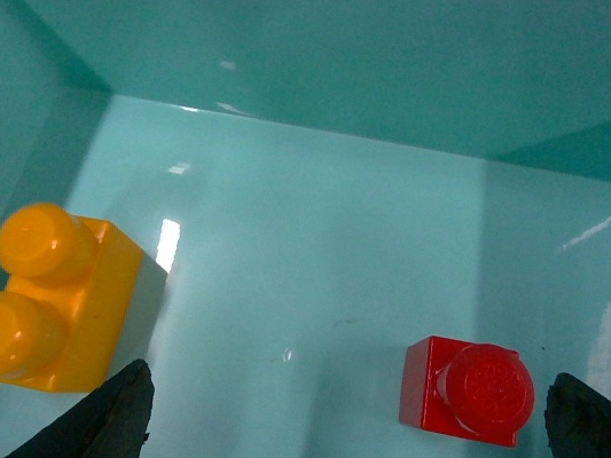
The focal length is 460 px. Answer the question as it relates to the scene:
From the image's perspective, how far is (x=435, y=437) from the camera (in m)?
0.179

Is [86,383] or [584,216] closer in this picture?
[86,383]

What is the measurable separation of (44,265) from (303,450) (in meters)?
0.117

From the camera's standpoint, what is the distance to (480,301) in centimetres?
19.3

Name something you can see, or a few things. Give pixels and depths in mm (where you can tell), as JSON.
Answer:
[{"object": "yellow-orange two-stud brick", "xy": [47, 298], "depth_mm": 153}, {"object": "blue box", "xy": [334, 56]}, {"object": "red block", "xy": [468, 392], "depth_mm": 129}]

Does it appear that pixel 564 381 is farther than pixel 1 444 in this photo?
No

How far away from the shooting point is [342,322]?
7.59 inches

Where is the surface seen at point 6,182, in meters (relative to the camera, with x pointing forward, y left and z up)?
(0.206, 0.134, 0.021)

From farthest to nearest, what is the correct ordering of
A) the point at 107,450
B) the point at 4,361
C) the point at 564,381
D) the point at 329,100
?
the point at 329,100 > the point at 4,361 > the point at 564,381 > the point at 107,450

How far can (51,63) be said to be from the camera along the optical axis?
21.5cm

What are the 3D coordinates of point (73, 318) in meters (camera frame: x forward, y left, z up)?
(0.153, 0.078, -0.030)

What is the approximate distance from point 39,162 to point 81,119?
0.028 meters

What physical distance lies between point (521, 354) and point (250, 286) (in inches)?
4.56

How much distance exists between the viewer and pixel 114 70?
0.209m

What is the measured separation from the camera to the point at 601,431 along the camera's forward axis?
83 millimetres

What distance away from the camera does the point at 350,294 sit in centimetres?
19.6

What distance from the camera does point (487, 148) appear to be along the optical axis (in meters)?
0.201

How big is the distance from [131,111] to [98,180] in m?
0.037
